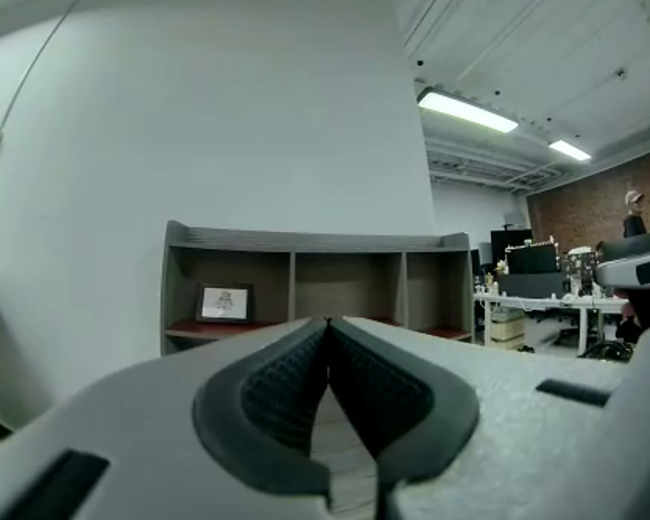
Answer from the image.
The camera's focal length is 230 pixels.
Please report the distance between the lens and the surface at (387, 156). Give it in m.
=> Approximately 0.790 m.
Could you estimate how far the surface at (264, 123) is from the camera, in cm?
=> Approximately 68.1 cm.
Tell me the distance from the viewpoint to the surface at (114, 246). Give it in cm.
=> Approximately 57.3 cm.
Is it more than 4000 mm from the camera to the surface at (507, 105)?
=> No.
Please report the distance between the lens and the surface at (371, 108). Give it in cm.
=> Approximately 78.1 cm.
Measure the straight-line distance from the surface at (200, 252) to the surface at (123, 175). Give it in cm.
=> Approximately 37.1 cm.
